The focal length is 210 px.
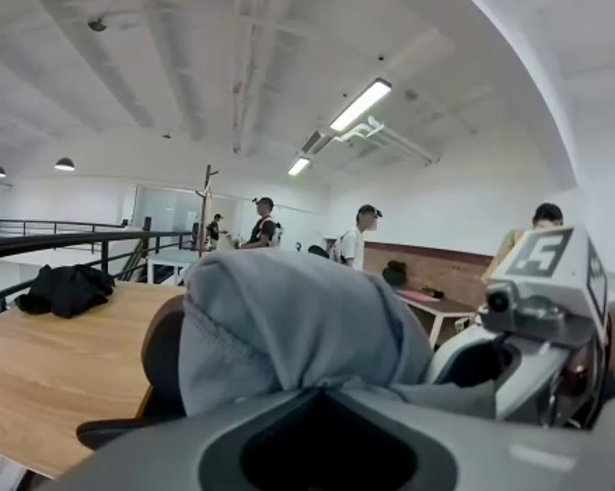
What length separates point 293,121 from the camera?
4.13 meters

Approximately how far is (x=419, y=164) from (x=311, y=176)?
354.1 centimetres

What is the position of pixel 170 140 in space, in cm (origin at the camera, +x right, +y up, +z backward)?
(-390.4, 313.1, -537.3)

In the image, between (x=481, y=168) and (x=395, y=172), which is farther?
(x=395, y=172)

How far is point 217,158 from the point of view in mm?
5800

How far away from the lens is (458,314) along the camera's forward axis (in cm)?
198.4

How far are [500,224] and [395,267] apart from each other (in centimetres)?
197.4

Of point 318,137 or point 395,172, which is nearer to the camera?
point 318,137

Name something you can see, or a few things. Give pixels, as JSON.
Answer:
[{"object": "cloth", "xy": [282, 323]}]

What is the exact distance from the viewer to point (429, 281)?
3.01 m

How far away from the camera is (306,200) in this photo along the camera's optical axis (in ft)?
20.85

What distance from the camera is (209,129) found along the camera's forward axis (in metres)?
5.00

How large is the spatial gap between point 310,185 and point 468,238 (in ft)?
15.50

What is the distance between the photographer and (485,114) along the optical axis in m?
2.12

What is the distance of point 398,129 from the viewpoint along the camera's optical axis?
129.25 inches

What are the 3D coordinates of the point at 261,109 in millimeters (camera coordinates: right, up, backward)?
(-903, 2680, -3872)

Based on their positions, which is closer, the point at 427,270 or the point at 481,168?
the point at 481,168

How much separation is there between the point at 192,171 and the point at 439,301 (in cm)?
665.5
